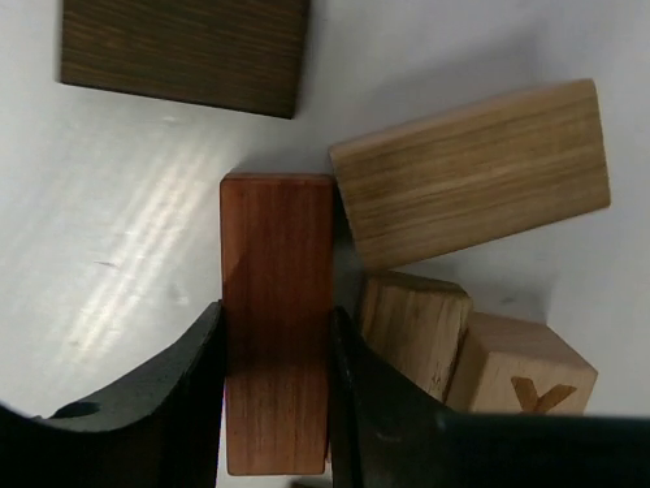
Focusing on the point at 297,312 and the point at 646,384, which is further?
the point at 646,384

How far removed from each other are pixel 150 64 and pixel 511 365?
11.5 centimetres

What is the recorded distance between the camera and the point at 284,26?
4.74 inches

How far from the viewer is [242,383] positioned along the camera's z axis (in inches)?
5.45

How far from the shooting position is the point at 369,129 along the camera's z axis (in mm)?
142

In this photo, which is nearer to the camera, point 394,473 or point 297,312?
point 394,473

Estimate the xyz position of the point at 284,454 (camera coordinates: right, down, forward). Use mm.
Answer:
(-12, 61, 144)

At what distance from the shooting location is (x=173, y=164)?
0.14 meters

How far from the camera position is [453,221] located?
11.9 cm

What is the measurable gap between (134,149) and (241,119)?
31mm

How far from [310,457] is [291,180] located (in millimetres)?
79

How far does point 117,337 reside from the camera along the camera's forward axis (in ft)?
0.50

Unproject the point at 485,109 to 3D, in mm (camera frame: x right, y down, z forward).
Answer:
(36, -30, 117)

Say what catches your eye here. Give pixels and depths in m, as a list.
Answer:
- dark-brown flat wooden block (186, 33): 0.120 m
- plain tan wooden cube (408, 325): 0.136 m
- light-tan wooden bar (471, 172): 0.117 m
- reddish-brown wooden bar (277, 230): 0.131 m

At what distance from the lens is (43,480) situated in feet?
0.13

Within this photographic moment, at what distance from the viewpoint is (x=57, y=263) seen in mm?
147

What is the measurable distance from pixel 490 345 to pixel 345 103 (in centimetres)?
7.4

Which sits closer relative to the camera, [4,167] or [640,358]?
[4,167]
